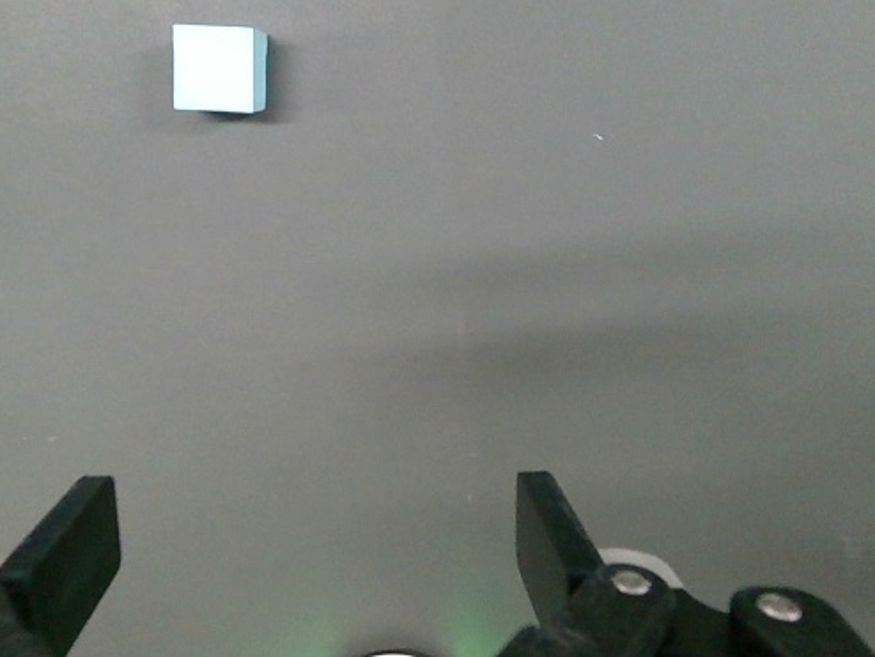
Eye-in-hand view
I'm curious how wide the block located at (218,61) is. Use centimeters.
6.4
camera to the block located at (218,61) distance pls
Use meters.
0.485
